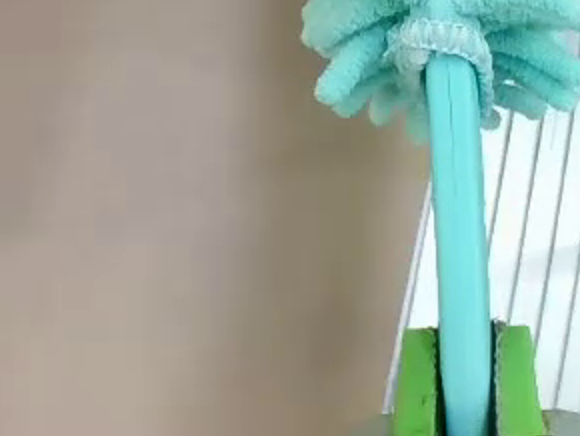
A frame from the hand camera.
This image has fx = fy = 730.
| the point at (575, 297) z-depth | 61.2 cm |
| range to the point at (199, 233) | 42.8 cm |
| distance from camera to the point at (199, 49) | 43.5 cm |
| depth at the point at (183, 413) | 41.8 cm |
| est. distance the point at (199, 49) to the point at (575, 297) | 39.7 cm |
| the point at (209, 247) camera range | 42.8 cm |
